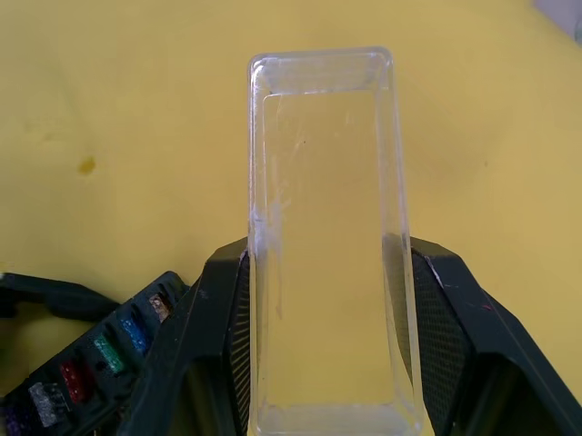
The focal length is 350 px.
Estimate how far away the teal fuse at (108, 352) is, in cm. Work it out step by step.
Real size ≈ 1.9 cm
Edge pixels: (98, 336), (121, 371)
Size in pixels = √((121 − 98)² + (371 − 336)²) = 42 px
Depth = focal length × real size ÷ size in pixels = 350 × 1.9 ÷ 42 = 15.8 cm
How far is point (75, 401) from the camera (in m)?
0.15
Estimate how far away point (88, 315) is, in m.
0.18
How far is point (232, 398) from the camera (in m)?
0.06
